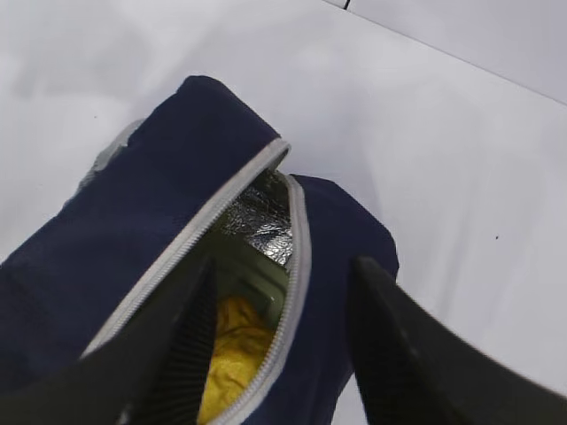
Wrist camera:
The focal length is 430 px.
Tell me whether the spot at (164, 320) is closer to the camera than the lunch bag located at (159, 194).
Yes
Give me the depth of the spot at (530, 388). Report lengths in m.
The depth is 0.064 m.
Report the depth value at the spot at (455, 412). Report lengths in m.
0.057 m, roughly.
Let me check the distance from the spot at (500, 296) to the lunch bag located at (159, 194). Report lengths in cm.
approx 36.6 cm
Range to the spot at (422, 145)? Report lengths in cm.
About 44.4 cm from the camera.
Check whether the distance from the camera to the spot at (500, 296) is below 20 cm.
No
